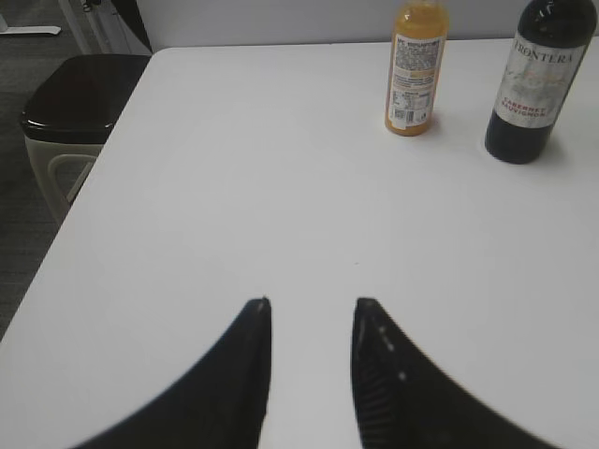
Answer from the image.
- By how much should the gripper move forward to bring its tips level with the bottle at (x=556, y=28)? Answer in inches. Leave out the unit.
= 10.6
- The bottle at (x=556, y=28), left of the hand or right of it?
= right
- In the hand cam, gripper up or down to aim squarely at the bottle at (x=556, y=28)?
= up
